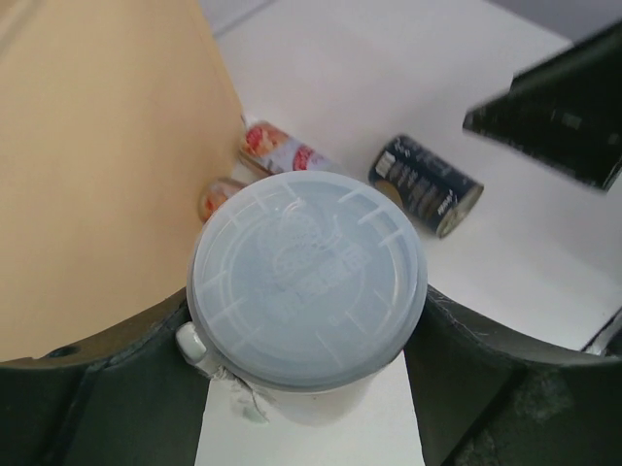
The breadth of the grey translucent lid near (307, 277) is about 63mm.
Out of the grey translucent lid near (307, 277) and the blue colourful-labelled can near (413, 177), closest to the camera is the grey translucent lid.
